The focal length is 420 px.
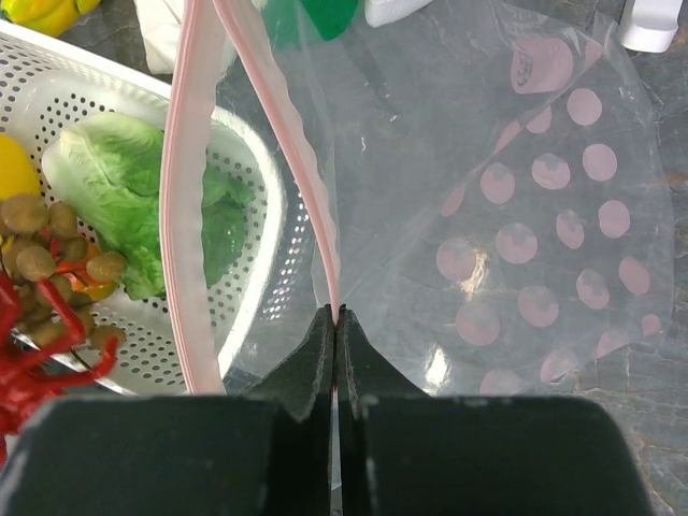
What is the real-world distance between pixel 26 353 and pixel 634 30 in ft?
1.488

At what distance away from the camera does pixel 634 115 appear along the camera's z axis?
311mm

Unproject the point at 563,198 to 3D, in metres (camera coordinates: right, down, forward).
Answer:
(0.174, -0.048, 0.329)

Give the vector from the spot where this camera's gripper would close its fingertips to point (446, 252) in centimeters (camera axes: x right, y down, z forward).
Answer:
(9.0, -2.7, 20.4)

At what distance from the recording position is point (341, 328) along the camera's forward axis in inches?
4.80

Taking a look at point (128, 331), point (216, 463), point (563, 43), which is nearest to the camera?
point (216, 463)

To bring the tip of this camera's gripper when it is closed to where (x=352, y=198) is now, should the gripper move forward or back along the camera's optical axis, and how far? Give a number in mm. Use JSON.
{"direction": "forward", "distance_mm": 217}

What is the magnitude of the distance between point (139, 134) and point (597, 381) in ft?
1.365

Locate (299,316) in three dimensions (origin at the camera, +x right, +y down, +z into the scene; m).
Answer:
(-0.039, 0.053, 0.388)

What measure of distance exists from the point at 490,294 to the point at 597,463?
0.335m

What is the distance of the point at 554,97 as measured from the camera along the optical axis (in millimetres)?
322

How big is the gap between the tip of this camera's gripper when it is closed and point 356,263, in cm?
22.4

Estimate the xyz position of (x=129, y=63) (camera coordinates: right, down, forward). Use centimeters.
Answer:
(-20.5, -18.8, 40.1)

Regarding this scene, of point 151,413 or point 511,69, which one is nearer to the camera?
point 151,413

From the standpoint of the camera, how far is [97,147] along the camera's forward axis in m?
0.315

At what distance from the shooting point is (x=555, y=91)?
0.322 m

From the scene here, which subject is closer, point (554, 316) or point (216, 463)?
point (216, 463)

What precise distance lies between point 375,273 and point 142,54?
30.3 centimetres

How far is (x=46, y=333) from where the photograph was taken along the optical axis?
0.855 feet

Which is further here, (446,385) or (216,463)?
(446,385)

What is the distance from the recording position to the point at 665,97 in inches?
12.04

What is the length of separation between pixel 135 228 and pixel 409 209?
214 millimetres

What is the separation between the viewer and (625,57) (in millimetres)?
309

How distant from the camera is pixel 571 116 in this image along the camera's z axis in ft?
1.053

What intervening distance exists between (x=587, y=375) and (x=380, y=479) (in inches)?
14.72

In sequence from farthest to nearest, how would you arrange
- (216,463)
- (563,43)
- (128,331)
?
1. (128,331)
2. (563,43)
3. (216,463)

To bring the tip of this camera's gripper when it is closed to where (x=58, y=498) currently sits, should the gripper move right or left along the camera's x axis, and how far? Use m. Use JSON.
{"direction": "left", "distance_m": 0.018}
